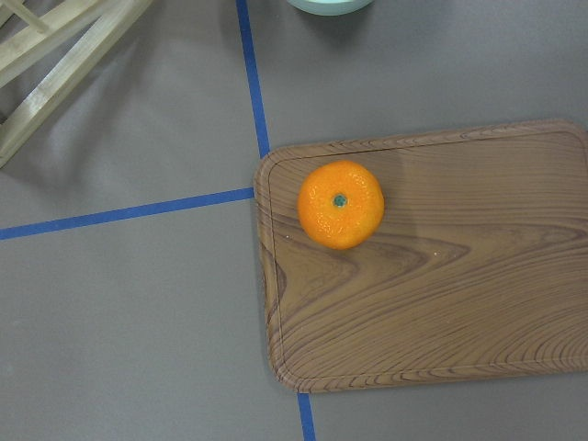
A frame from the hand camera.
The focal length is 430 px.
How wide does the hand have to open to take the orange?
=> approximately 68mm
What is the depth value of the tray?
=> approximately 372mm
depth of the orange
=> approximately 332mm
